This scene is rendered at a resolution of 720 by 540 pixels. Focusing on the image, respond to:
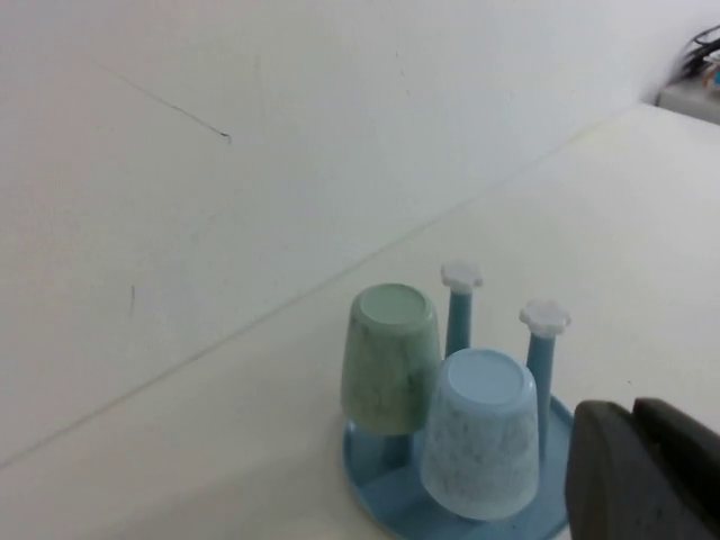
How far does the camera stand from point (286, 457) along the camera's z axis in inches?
21.51

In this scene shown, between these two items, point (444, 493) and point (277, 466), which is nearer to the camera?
point (444, 493)

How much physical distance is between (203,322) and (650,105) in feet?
2.887

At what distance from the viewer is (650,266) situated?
749 mm

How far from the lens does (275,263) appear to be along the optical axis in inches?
26.20

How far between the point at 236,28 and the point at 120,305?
23.8cm

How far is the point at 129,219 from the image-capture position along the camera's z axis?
526mm

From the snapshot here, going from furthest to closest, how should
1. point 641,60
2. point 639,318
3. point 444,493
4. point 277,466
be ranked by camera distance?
point 641,60 → point 639,318 → point 277,466 → point 444,493

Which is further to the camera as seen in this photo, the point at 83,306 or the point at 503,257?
the point at 503,257

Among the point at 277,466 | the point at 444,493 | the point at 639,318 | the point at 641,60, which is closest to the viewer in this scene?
the point at 444,493

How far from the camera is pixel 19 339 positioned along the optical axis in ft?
1.660

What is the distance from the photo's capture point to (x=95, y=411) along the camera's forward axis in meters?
0.587

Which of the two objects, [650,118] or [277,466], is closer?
[277,466]

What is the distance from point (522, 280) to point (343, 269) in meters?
0.194

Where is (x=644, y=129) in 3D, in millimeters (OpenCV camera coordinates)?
(438, -227, 1040)

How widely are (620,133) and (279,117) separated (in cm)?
64.5

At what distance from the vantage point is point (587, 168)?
36.97 inches

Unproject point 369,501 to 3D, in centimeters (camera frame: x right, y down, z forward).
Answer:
(1.0, 16.4, 50.3)

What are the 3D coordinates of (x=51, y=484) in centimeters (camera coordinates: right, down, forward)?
(-23.6, 16.0, 53.2)

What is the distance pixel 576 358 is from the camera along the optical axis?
63.1 centimetres

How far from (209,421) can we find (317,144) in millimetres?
269

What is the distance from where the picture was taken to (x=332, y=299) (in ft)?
2.342

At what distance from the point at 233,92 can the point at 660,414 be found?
494mm
